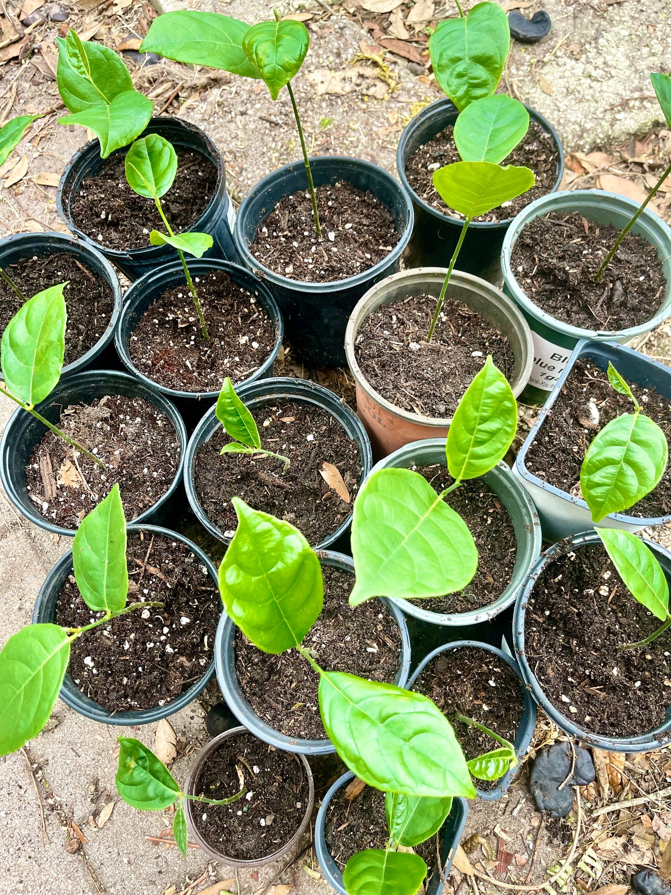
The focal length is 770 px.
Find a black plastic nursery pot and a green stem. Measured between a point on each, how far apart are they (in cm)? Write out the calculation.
Black plastic nursery pot: pixel (321, 299), depth ≈ 72.5 cm
Green stem: pixel (448, 277), depth ≈ 64.1 cm
Offset in the image plane ≈ 10.7 cm
Depth offset = 72.5 - 64.1 = 8.4 cm
Total distance = √(offset in the image plane² + depth offset²) = √(10.7² + 8.4²) = 13.6 cm
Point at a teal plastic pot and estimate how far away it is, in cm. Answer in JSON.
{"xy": [240, 697], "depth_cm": 60.7}
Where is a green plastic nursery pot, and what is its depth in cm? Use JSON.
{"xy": [68, 682], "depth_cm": 62.9}
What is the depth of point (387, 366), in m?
0.677
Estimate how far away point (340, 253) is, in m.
0.738
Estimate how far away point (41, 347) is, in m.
0.540
